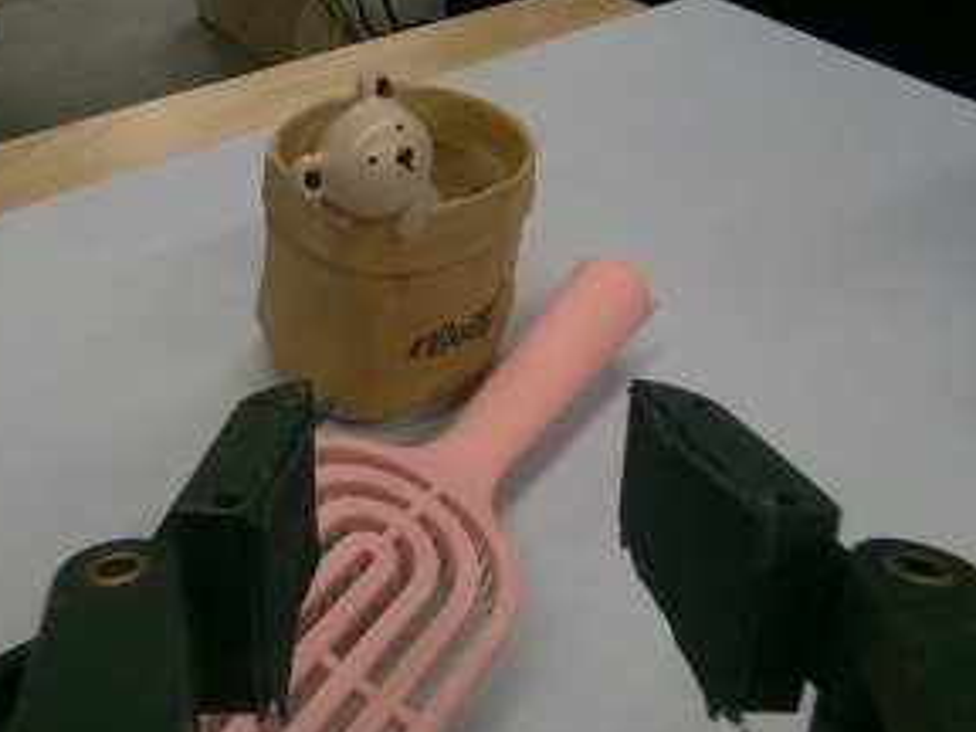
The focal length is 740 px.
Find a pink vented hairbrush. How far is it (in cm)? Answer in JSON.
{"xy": [408, 611], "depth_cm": 16.2}
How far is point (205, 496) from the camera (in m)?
0.076
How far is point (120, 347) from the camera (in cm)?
25.5
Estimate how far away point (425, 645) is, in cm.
15.6
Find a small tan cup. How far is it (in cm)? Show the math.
Position in the image: (384, 306)
Opposite edges: (264, 246), (512, 259)
Span in pixels = √((512 - 264)² + (259 - 246)²) = 248 px
Physical span ≈ 7.2 cm
Depth = focal length × physical span / span in pixels = 740 × 7.2 / 248 = 21.5 cm
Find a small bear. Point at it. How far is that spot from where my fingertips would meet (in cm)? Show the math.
Where the fingertips would meet: at (460, 445), depth ≈ 11.4 cm
Small bear: at (364, 174), depth ≈ 16.5 cm
Ahead = object depth - fingertip depth = 16.5 - 11.4 = 5.1 cm
Right of the fingertips ≈ -1.7 cm
Down from the fingertips ≈ -5.8 cm
Total distance = √(ahead² + right² + down²) = √(5.1² + (-1.7)² + (-5.8)²) = 7.9 cm
